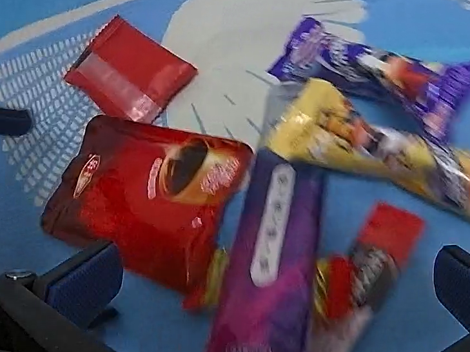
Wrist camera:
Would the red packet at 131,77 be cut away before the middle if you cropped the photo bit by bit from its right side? No.
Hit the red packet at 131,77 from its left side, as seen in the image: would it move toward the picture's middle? Yes.
